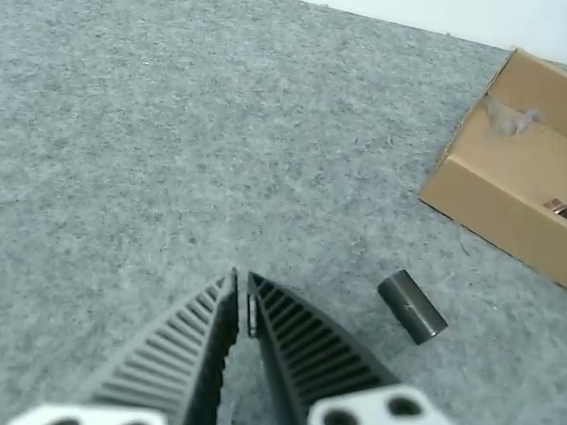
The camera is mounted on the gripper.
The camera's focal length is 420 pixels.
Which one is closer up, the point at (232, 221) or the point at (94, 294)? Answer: point at (94, 294)
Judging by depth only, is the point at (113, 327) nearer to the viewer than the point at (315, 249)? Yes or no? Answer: Yes.
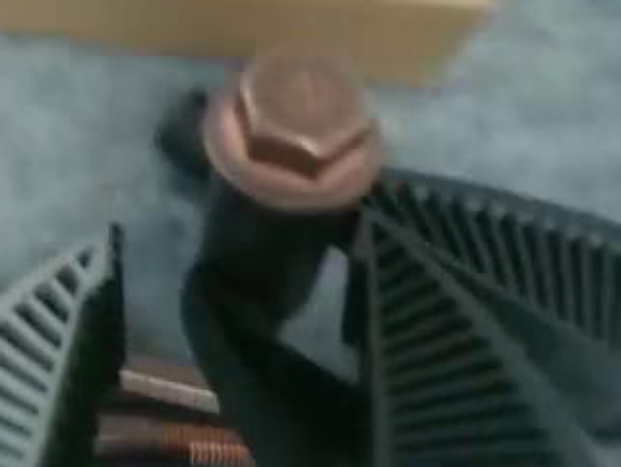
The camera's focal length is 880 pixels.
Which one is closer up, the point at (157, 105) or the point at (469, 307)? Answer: point at (469, 307)
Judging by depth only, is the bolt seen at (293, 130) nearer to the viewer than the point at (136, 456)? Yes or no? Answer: Yes.
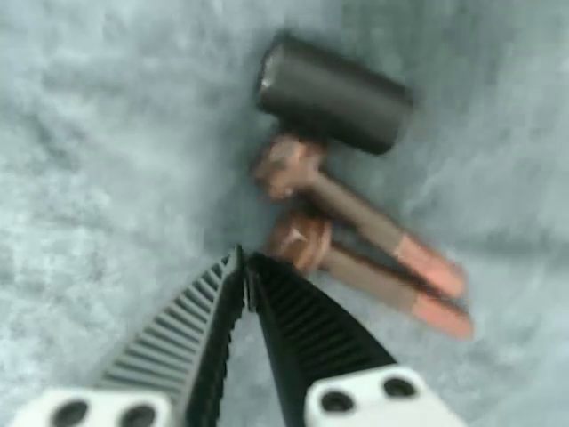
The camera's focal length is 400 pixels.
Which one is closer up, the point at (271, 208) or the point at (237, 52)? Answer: point at (237, 52)
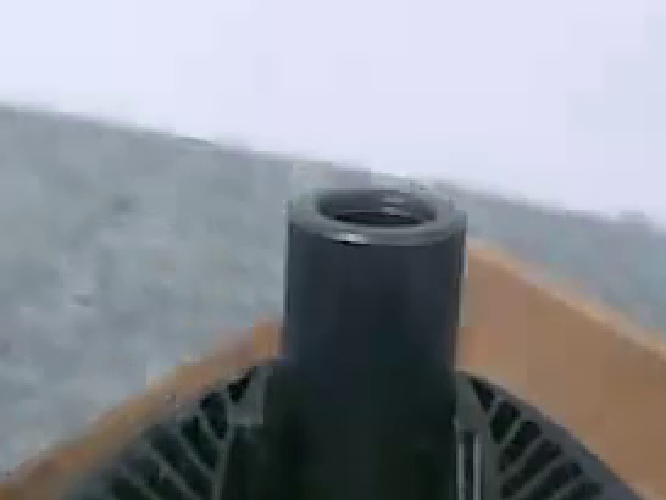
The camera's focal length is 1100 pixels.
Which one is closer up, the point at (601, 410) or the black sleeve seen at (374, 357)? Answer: black sleeve seen at (374, 357)
